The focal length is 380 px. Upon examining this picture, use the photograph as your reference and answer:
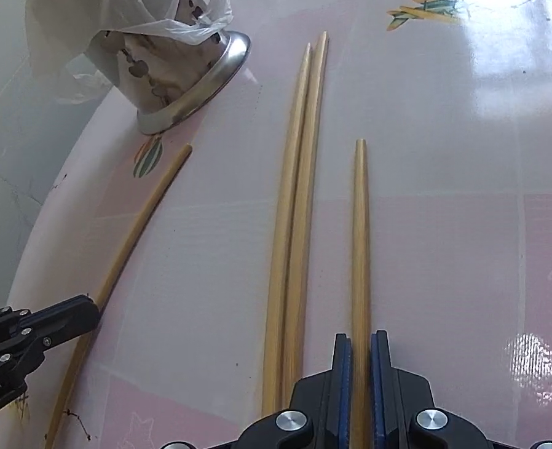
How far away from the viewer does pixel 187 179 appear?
0.232m

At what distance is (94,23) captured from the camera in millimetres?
196

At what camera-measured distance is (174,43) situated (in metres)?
0.243

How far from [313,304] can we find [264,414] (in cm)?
4.7

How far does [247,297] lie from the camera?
16.2 centimetres

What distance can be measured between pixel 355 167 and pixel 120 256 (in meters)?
0.157

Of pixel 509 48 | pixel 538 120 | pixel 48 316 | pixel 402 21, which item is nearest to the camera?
pixel 538 120

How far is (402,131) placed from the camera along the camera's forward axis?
16.3 centimetres

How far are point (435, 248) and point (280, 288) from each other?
63 millimetres

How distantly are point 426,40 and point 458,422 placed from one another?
0.202 metres

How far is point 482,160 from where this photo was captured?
13.5cm

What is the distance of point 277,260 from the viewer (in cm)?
15.9

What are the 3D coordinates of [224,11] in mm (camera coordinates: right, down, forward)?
(-48, -160, 255)

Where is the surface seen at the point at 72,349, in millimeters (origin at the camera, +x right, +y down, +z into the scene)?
(-143, 78, 220)

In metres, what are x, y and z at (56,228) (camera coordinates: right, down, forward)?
(-0.214, -0.001, 0.320)

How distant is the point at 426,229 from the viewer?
133mm

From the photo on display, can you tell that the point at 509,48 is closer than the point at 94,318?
Yes

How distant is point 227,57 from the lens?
0.902 feet

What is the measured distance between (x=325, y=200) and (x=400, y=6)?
0.165m

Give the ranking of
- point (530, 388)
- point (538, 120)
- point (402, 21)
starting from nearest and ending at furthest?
point (530, 388)
point (538, 120)
point (402, 21)

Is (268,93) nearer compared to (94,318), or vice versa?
(94,318)

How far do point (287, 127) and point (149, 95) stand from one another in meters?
0.131

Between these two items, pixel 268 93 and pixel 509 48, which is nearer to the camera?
pixel 509 48
